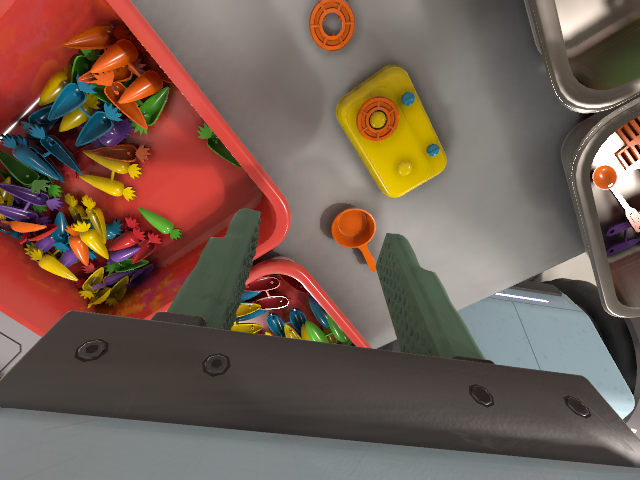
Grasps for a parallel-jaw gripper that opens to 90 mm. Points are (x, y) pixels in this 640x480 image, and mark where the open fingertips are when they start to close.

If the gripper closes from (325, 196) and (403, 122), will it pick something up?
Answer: No

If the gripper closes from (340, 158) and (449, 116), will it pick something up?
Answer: Yes

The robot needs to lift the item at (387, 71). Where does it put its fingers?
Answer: [[350, 164], [437, 106]]

